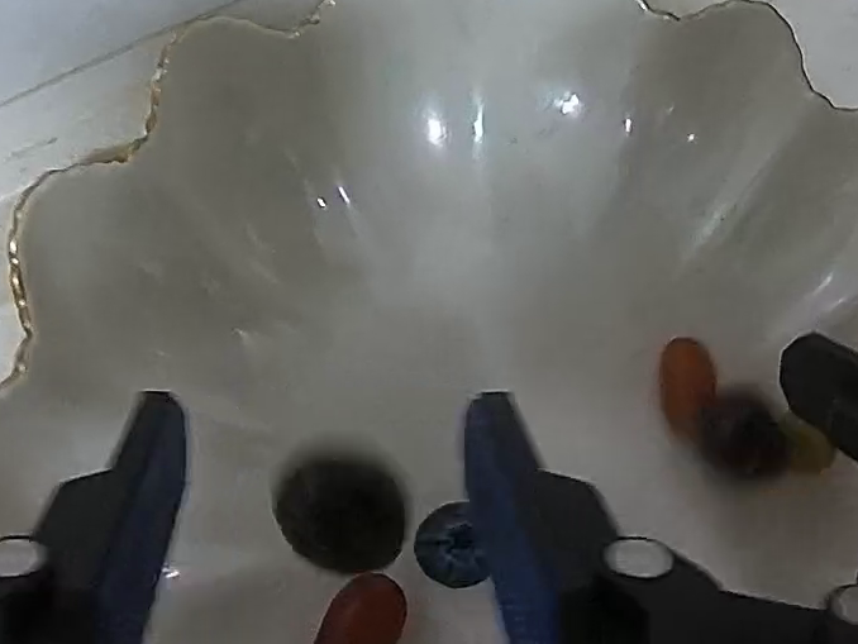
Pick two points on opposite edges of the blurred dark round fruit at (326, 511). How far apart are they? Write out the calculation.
True span ≈ 3.6 cm
Edge pixels: (272, 511), (409, 511)
Span in the image = 409 − 272 = 137 px
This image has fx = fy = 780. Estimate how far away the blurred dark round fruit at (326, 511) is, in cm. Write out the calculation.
Depth = focal length × true span ÷ span in the image = 780 × 3.6 ÷ 137 = 20.5 cm
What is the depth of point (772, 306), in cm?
21.7
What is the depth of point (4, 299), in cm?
23.6
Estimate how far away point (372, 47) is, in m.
0.22
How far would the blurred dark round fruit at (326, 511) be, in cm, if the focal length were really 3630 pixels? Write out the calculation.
Depth = focal length × true span ÷ span in the image = 3630 × 3.6 ÷ 137 = 95.4 cm
